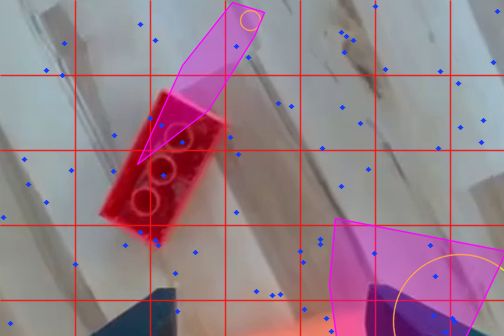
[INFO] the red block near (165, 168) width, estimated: 32 mm
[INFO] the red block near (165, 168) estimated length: 64 mm
